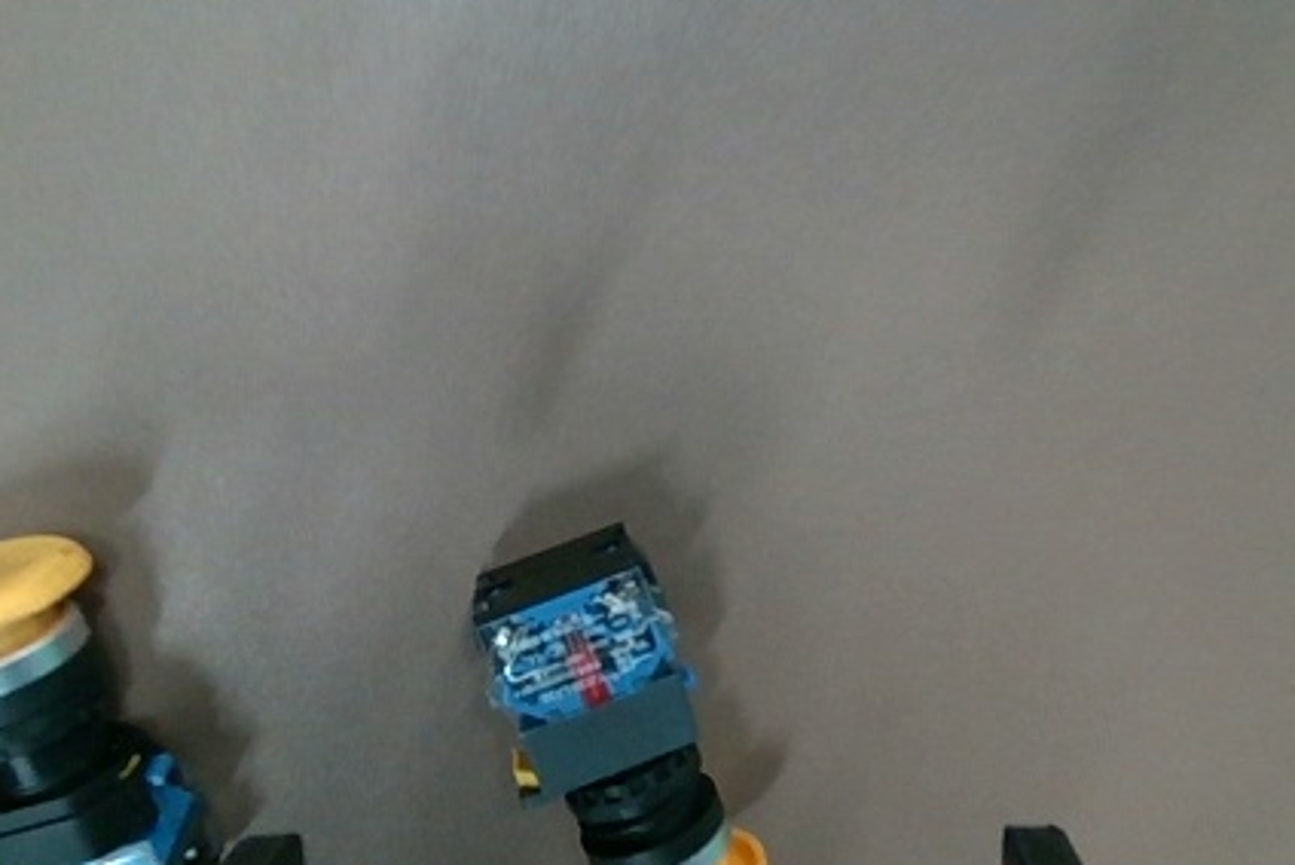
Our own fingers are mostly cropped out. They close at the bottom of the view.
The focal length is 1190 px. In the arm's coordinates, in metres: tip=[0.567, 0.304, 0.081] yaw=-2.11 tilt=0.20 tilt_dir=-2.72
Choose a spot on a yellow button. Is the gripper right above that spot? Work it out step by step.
Yellow button: pixel (612, 738)
Spot straight below the gripper: (621, 672)
Gap right in the picture ≈ -0.003 m
Gap up in the picture ≈ -0.013 m
Picture right, in the arm's axes = (cos(yaw), sin(yaw)) = (cos(-2.11), sin(-2.11)) = (-0.513, -0.858)
Picture up, in the arm's axes = (-sin(yaw), cos(yaw)) = (0.858, -0.513)
Move = gap right * picture right + gap up * picture up = -0.003 * (-0.513, -0.858) + (-0.013) * (0.858, -0.513) = (-0.010, 0.009) m
New position = tip + move = (0.567, 0.304) + (-0.010, 0.009) = (0.557, 0.313) m
Distance to move = sqrt((-0.010)^2 + 0.009^2) = 0.013 m
Lined up (within 0.02 m)? 0.013 < 0.02, so yes
